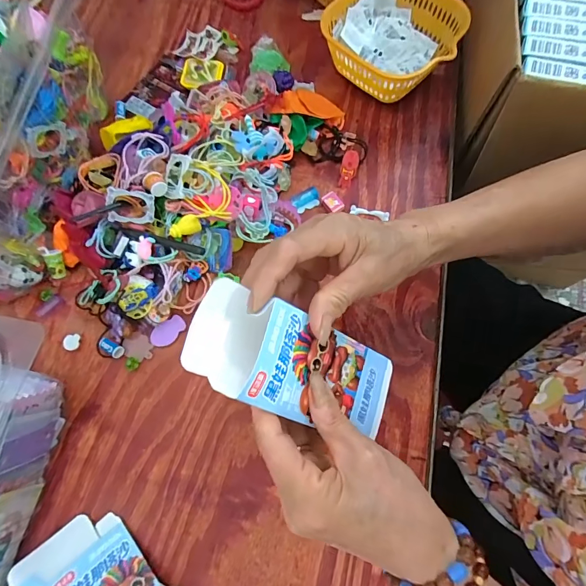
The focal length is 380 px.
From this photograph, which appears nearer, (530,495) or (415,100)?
(530,495)

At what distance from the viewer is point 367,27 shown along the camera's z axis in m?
0.460

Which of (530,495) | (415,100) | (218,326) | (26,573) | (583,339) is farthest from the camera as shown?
(415,100)

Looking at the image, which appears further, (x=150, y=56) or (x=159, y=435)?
(x=150, y=56)

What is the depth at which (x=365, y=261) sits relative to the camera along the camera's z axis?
25.3 cm

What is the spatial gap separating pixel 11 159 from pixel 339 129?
1.060 feet

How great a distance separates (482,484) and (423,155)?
0.341m

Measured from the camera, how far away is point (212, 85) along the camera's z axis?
44.1 cm

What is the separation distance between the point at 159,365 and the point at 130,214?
0.150 meters

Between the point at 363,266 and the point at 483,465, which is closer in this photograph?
the point at 363,266

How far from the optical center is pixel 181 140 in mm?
403

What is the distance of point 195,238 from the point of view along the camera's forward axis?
38.8 cm

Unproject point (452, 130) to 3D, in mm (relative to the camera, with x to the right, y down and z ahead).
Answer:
(183, -187, 439)

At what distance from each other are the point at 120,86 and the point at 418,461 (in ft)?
1.764

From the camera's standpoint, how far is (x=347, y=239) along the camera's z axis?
0.247 m

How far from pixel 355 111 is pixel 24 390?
1.441 ft

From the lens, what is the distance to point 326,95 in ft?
1.498

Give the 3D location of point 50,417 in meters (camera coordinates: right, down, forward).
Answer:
(-0.207, 0.106, 0.326)

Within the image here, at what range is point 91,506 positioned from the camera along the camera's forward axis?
0.334m

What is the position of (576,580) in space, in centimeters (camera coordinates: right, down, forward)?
(16.2, 16.5, 21.9)

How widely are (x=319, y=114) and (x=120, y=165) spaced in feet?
0.717

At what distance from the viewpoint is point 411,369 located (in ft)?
1.176

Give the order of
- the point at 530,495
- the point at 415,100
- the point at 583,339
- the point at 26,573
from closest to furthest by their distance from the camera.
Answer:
the point at 530,495 → the point at 26,573 → the point at 583,339 → the point at 415,100
